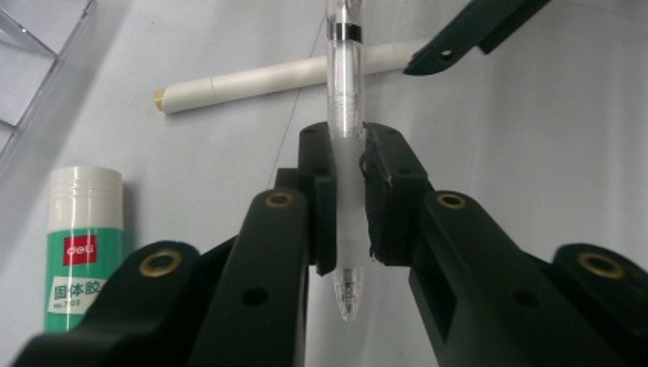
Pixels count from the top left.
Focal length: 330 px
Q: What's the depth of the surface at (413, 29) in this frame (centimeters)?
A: I'd estimate 18.0cm.
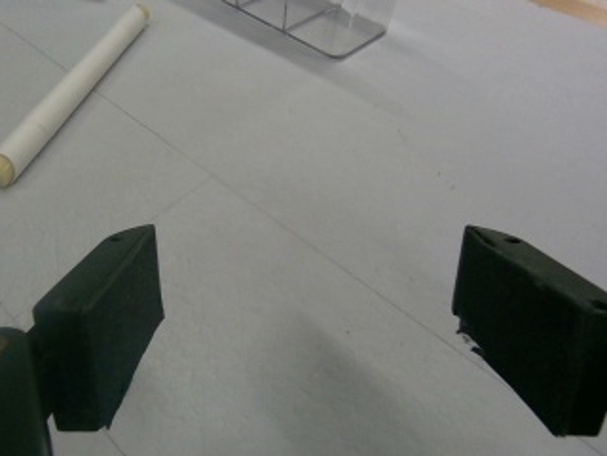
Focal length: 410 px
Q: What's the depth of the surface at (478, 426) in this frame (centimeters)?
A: I'd estimate 13.2cm.
